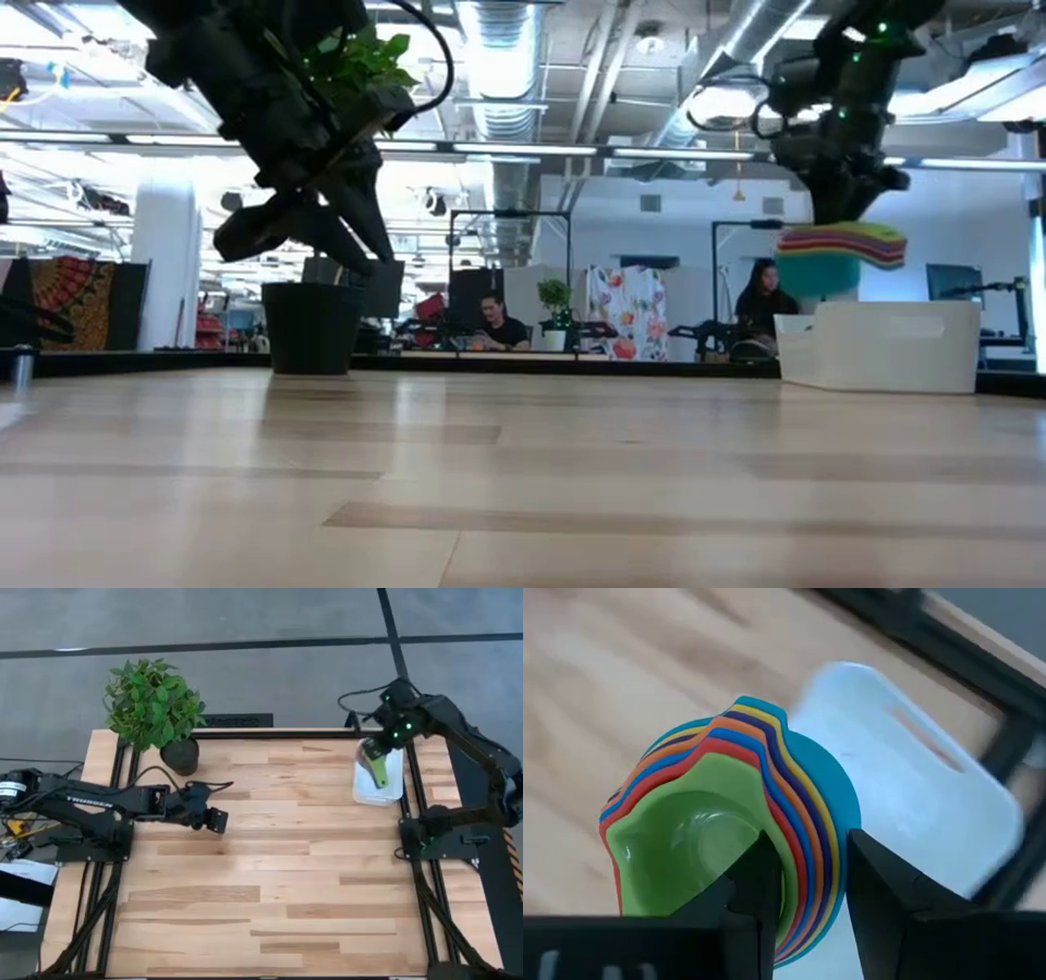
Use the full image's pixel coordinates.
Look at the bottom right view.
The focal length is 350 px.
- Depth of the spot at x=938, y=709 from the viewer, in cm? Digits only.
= 27.9
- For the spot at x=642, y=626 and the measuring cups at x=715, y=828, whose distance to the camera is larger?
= spot at x=642, y=626
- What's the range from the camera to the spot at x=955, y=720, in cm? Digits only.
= 27.8
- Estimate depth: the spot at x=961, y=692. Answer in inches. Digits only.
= 11.0
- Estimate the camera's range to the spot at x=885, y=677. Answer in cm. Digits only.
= 27.9
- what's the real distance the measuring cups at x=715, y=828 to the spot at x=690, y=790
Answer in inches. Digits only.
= 0.9
